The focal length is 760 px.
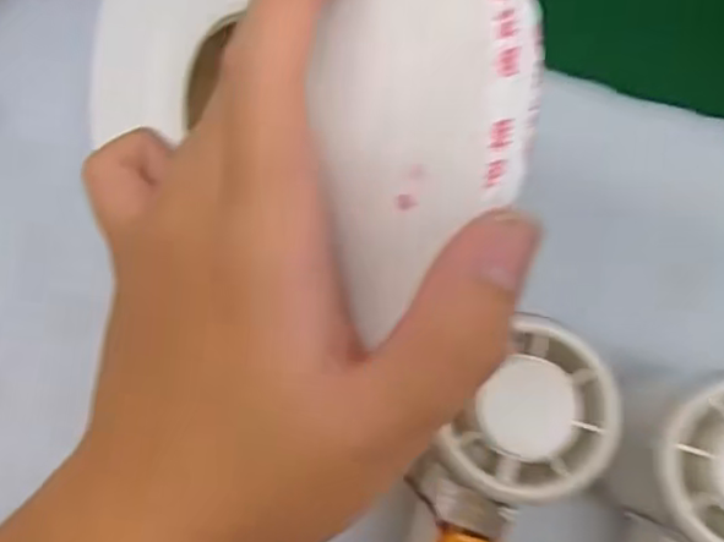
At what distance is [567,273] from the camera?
1.115 ft

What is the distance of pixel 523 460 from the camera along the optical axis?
25.3cm

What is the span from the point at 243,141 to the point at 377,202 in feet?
0.113

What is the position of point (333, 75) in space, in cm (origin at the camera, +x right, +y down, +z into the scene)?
(-0.8, -4.6, 18.2)

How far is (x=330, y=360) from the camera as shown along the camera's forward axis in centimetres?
16.5

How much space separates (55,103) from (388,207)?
19.9cm

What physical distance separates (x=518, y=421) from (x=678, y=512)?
53 millimetres

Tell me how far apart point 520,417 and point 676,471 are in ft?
0.159

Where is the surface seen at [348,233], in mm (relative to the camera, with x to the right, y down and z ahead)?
(-4, -9, 181)

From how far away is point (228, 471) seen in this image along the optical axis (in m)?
0.171

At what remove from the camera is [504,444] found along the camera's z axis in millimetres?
251

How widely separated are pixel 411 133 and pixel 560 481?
13.5 cm

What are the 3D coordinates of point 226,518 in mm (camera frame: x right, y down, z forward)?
(-33, 59, 179)

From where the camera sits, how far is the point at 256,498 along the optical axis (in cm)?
17.6

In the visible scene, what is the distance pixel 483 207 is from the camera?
161 mm

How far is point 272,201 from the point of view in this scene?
0.162m

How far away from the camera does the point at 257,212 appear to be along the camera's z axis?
0.533 ft

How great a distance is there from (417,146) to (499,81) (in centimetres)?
2.1
